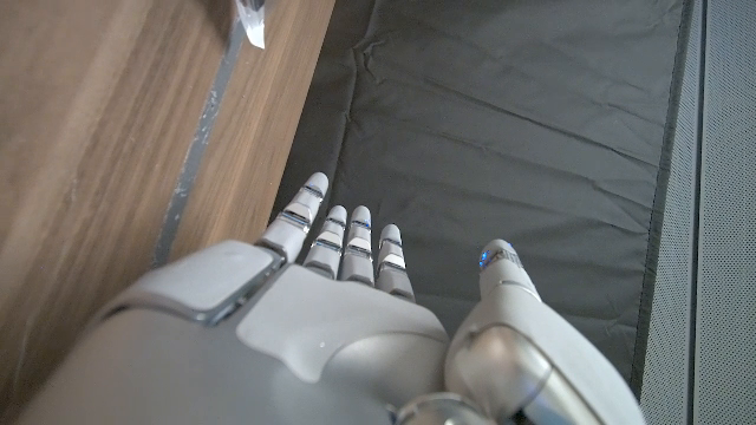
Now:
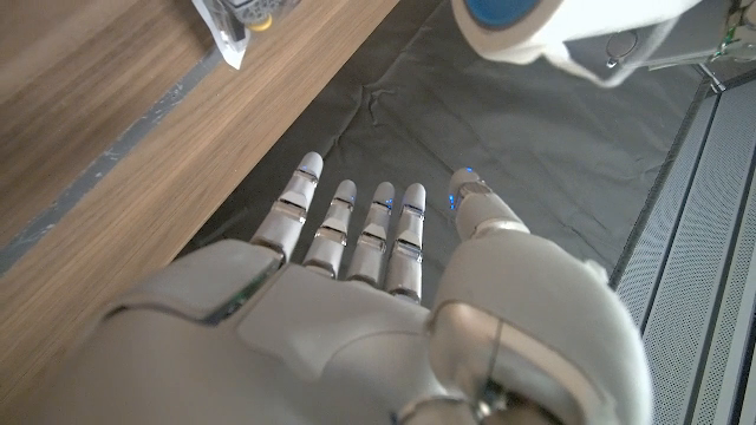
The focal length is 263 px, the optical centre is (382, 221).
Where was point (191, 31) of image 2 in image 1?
[210, 18]
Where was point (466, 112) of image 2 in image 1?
[463, 30]
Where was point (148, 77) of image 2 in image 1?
[188, 88]
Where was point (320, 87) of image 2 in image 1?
[313, 68]
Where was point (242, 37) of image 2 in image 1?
[260, 3]
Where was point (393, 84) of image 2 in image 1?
[381, 32]
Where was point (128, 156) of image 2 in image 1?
[193, 189]
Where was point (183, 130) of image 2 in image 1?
[226, 146]
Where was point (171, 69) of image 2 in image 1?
[203, 72]
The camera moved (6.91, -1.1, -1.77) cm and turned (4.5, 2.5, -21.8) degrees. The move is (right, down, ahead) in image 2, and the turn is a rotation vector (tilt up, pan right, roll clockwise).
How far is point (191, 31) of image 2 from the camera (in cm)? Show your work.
Same point in image 1: (210, 18)
Lens distortion: small, but non-square pixels can throw off triangulation
Depth ≈ 18.5 cm
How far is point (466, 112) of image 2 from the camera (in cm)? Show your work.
Same point in image 1: (463, 30)
Lens distortion: small, but non-square pixels can throw off triangulation
Depth ≈ 58.8 cm
